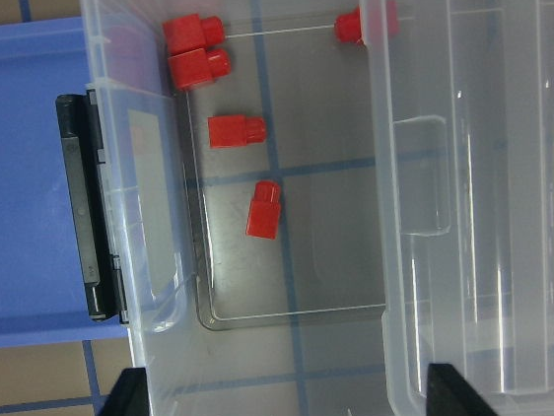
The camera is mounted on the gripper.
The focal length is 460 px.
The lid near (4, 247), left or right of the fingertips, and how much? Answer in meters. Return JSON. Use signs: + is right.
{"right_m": -0.285}

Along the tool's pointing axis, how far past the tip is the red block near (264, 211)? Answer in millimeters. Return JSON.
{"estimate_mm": 312}

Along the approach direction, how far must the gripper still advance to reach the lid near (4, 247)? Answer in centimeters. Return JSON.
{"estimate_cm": 34.2}

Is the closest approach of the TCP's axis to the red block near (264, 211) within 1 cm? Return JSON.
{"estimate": false}

